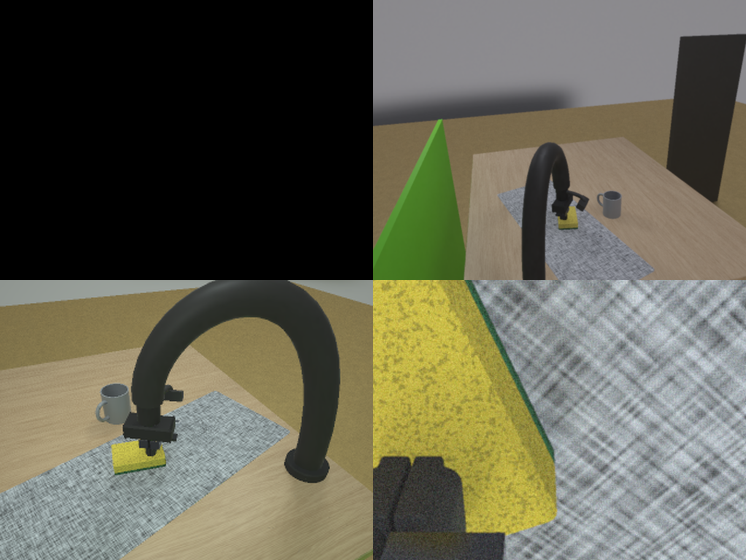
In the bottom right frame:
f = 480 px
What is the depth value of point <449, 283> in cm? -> about 9.4 cm
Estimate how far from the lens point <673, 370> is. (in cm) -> about 12.8 cm
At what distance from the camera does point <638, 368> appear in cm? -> about 12.8 cm
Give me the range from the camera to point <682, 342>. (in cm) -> about 12.4 cm
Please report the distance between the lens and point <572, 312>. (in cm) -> about 11.9 cm
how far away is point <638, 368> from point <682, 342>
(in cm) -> about 1.3 cm
